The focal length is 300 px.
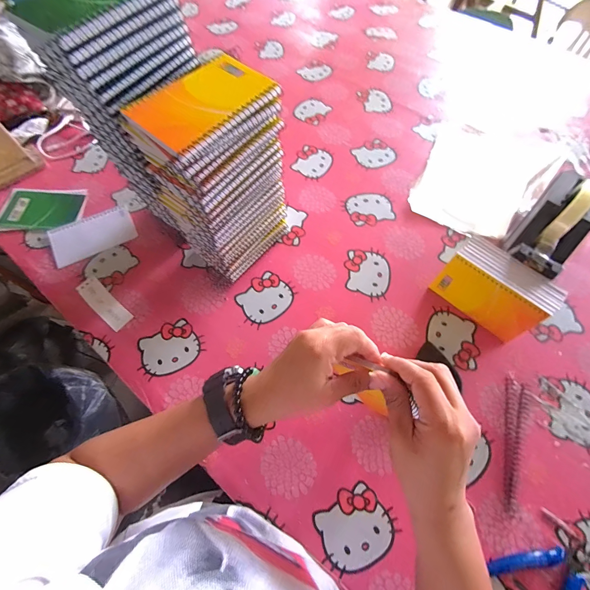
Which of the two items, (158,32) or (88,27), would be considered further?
(158,32)

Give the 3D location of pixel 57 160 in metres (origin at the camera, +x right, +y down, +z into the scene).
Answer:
(-0.460, -0.260, 0.589)

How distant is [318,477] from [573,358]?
0.389m

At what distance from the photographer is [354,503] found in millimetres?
354

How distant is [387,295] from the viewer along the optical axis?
46.9cm

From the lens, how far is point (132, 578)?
18.0 cm

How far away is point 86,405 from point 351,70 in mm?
1153

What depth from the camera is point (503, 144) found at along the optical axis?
624mm

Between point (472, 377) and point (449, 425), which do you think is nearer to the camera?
point (449, 425)

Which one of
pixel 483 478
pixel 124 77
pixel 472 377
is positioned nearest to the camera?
pixel 124 77

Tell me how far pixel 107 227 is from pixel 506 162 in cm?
75.2

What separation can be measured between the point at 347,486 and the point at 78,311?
1.464ft

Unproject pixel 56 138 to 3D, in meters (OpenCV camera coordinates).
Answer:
(-0.473, -0.311, 0.603)

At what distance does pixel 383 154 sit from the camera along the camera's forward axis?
1.967ft

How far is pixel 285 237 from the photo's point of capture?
0.514 m

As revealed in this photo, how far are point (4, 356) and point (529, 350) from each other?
1694mm

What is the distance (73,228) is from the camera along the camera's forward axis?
0.520m

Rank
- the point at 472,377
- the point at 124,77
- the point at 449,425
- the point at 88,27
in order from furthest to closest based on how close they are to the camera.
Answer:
the point at 472,377
the point at 124,77
the point at 88,27
the point at 449,425

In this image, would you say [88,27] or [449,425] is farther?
[88,27]

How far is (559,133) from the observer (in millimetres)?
637

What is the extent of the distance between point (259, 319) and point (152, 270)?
197 millimetres

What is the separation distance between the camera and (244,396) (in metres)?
0.270

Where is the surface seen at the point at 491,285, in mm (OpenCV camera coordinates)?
(257, -12, 399)
